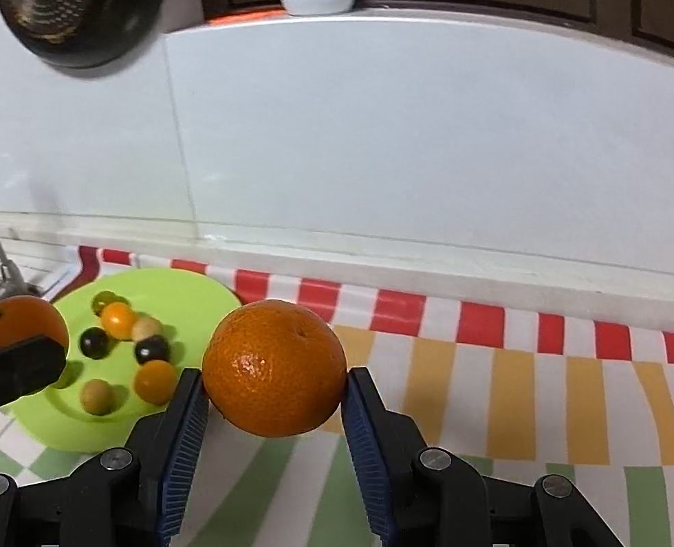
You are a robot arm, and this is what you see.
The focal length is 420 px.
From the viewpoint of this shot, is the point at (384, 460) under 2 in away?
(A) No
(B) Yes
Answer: A
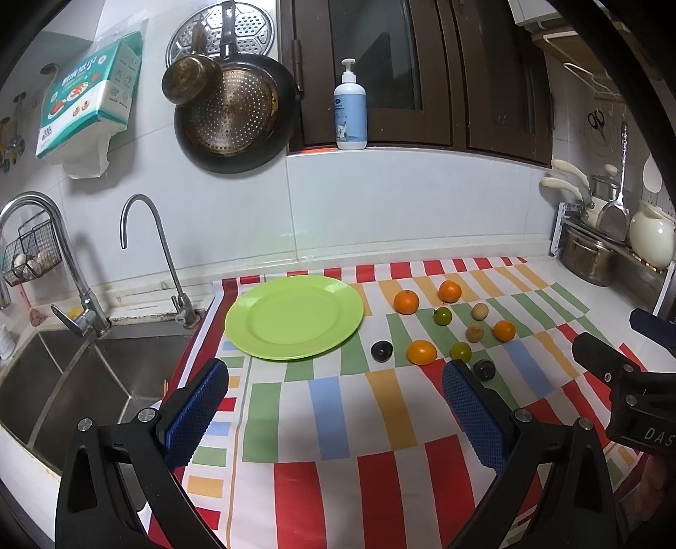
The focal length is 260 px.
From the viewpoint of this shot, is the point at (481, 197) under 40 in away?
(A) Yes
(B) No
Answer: A
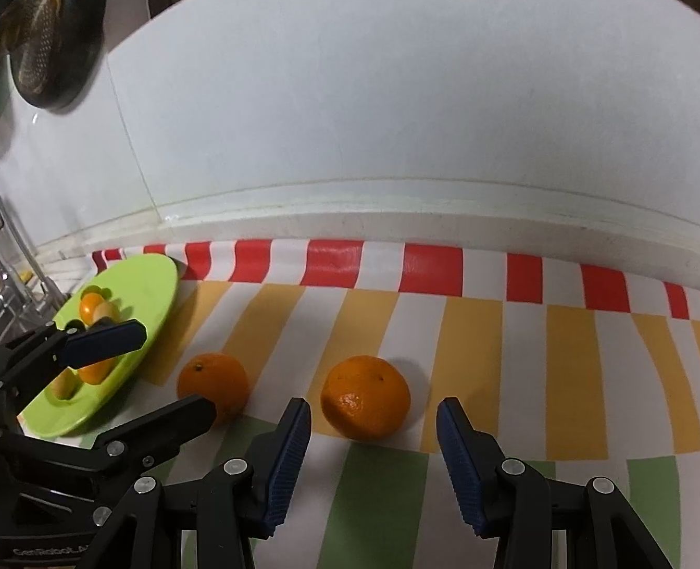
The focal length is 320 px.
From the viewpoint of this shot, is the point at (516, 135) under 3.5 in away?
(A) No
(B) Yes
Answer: A
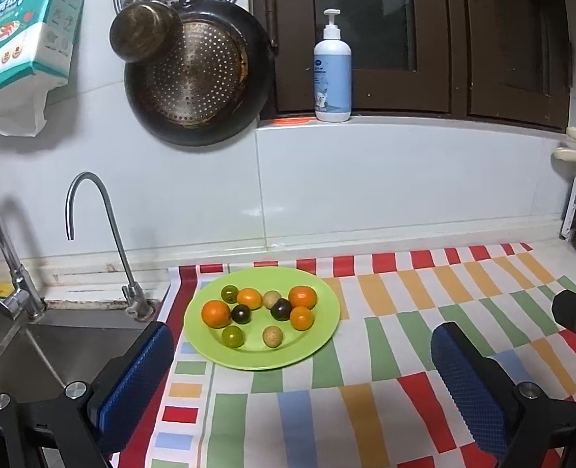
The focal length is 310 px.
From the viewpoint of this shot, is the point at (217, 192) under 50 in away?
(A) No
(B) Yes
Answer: B
